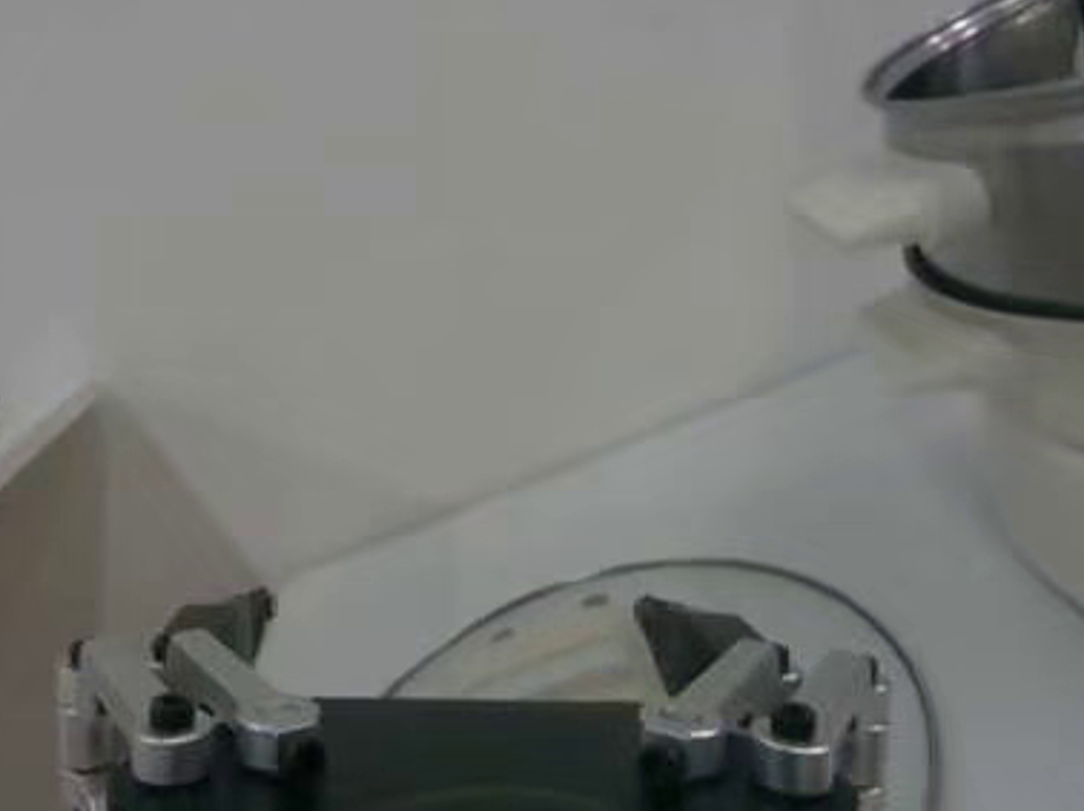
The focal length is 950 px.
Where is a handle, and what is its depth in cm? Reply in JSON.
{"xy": [896, 202], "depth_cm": 31.6}
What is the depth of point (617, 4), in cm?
59.3
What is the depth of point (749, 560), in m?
0.498
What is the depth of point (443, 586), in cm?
61.5
